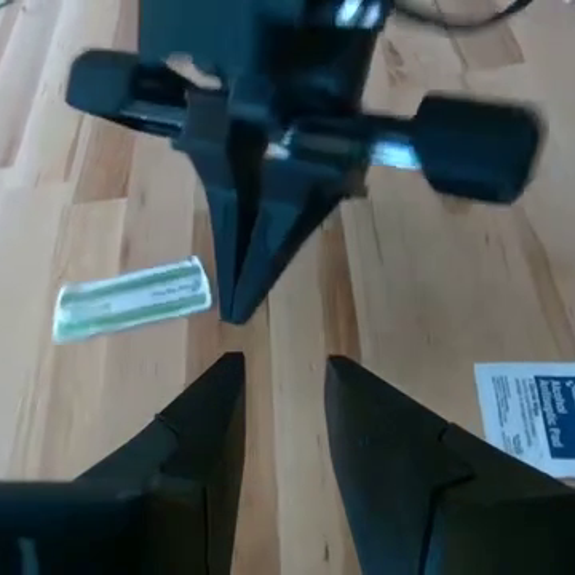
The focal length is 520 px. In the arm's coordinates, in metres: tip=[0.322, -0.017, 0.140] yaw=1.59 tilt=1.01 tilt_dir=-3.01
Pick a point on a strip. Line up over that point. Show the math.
Strip: pixel (131, 299)
Where the gripper would land: (326, 531)
Gap right in the image ~ -0.099 m
Gap up in the image ~ 0.124 m
Image right, in the arm's axes = (cos(yaw), sin(yaw)) = (cos(1.59), sin(1.59)) = (-0.019, 1.000)
Image up, in the arm's axes = (-sin(yaw), cos(yaw)) = (-1.000, -0.019)
Move = gap right * image right + gap up * image up = -0.099 * (-0.019, 1.000) + 0.124 * (-1.000, -0.019) = (-0.122, -0.101) m
Goal = tip + move = (0.322, -0.017) + (-0.122, -0.101) = (0.200, -0.118) m
Distance to move = sqrt((-0.122)**2 + (-0.101)**2) = 0.158 m
Already lined up (within 0.02 m)? 0.158 >= 0.02, so no
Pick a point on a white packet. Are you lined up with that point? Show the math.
White packet: pixel (550, 419)
Where the gripper would land: (326, 531)
Gap right in the image ~ 0.101 m
Gap up in the image ~ 0.040 m
Image right, in the arm's axes = (cos(yaw), sin(yaw)) = (cos(1.59), sin(1.59)) = (-0.019, 1.000)
Image up, in the arm's axes = (-sin(yaw), cos(yaw)) = (-1.000, -0.019)
Move = gap right * image right + gap up * image up = 0.101 * (-0.019, 1.000) + 0.040 * (-1.000, -0.019) = (-0.042, 0.100) m
Goal = tip + move = (0.322, -0.017) + (-0.042, 0.100) = (0.280, 0.083) m
Distance to move = sqrt((-0.042)**2 + 0.100**2) = 0.108 m
Lined up (within 0.02 m)? 0.108 >= 0.02, so no
